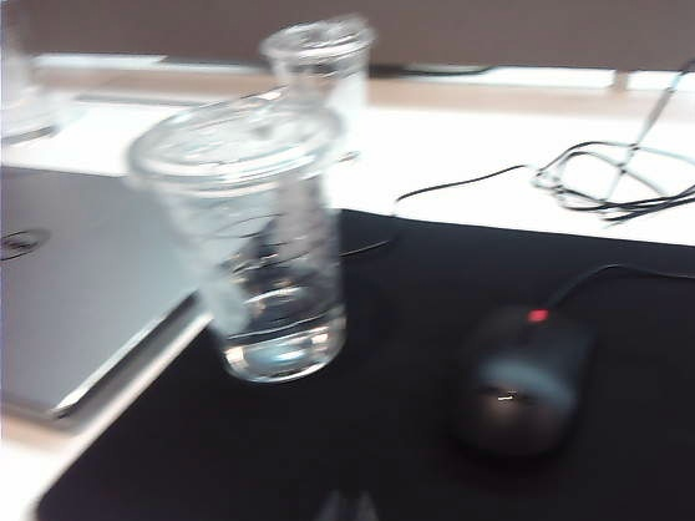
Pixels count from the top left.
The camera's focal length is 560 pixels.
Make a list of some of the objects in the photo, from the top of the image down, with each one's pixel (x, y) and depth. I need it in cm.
1. clear plastic cup: [326, 61]; 46.2 cm
2. black cable: [386, 71]; 74.9 cm
3. clear plastic cup: [28, 111]; 62.2 cm
4. clear plastic cup: [239, 182]; 22.1 cm
5. silver laptop: [90, 269]; 37.1 cm
6. black computer mouse: [521, 373]; 25.6 cm

